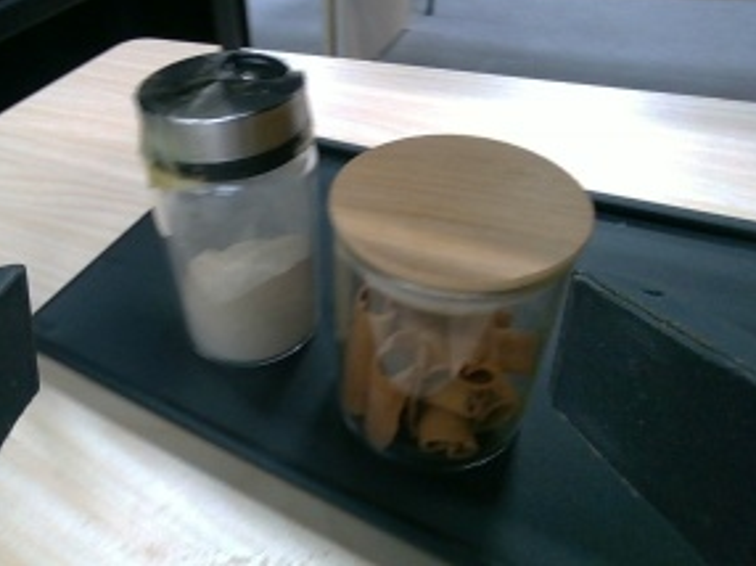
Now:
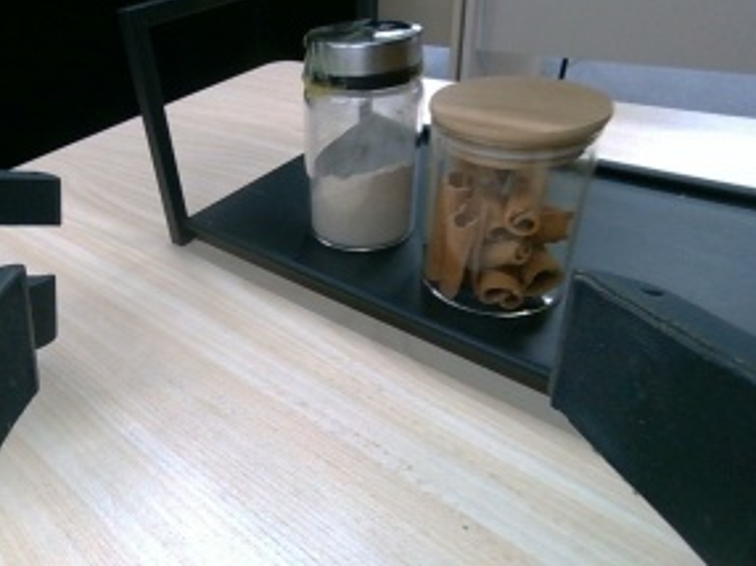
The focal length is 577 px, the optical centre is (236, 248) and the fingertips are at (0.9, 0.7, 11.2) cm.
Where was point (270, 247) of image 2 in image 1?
[136, 375]
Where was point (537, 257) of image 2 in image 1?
[493, 395]
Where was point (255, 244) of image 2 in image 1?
[115, 367]
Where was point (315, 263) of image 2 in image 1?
[199, 405]
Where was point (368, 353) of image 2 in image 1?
[285, 545]
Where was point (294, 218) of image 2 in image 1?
[162, 311]
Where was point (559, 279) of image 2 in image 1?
[519, 409]
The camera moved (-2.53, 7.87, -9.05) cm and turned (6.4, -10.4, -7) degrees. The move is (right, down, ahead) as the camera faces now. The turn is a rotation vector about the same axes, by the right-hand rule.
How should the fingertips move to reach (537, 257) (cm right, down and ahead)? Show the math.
Same point in image 1: (493, 395)
Lens distortion: small
Without the rotation = (493, 395) rotated by (-6.4, 10.4, 7) degrees = (617, 528)
Parallax in y = 528 - 257 = 271 px
Pixels from centre = 528 - 248 = 280 px
Depth = (focal length × move down - pixels from centre × move ahead) / parallax = (577 × 7.87 - 280 × (-9.05)) / 271 = (4540.99 - (-2534)) / 271 = 7074.99 / 271 = 26.1 cm
Right of the camera = (x - centre x) × depth / focal length = (537 - 236) × 26.1 / 577 = 13.6 cm
Down from the camera = (y - centre y) × depth / focal length = (257 - 248) × 26.1 / 577 = 0.4 cm
From the fingertips = (right, down, depth) - fingertips = (13.6, 0.4, 26.1) - (0.9, 0.7, 11.2) = (12.7, -0.3, 14.9) cm
Between the fingers? no
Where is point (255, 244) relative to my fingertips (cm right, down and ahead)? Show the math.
Same point in image 1: (115, 367)
Lens distortion: small
Without the rotation = (115, 367) rotated by (-6.4, 10.4, 7) degrees = (202, 423)
Parallax in y = 423 - 244 = 179 px
Pixels from centre = 423 - 248 = 175 px
Depth = (focal length × move down - pixels from centre × move ahead) / parallax = (577 × 7.87 - 175 × (-9.05)) / 179 = (4540.99 - (-1583.75)) / 179 = 6124.74 / 179 = 34.2 cm
Right of the camera = (x - centre x) × depth / focal length = (255 - 236) × 34.2 / 577 = 1.1 cm
Down from the camera = (y - centre y) × depth / focal length = (244 - 248) × 34.2 / 577 = -0.2 cm
From the fingertips = (right, down, depth) - fingertips = (1.1, -0.2, 34.2) - (0.9, 0.7, 11.2) = (0.2, -0.9, 23.0) cm
Between the fingers? no
